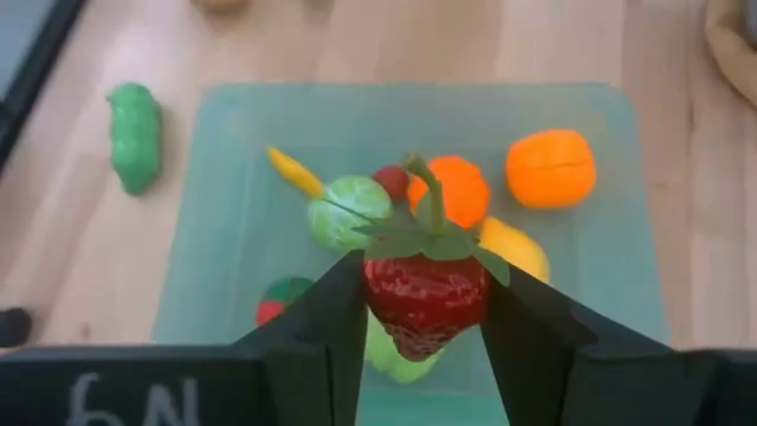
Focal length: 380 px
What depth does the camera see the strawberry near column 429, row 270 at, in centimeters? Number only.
8.9
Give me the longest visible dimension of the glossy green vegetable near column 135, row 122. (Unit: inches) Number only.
3.3
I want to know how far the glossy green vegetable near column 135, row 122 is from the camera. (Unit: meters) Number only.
0.280
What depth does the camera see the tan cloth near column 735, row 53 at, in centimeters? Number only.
27.2
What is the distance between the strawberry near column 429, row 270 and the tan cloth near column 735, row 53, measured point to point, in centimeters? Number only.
33.0
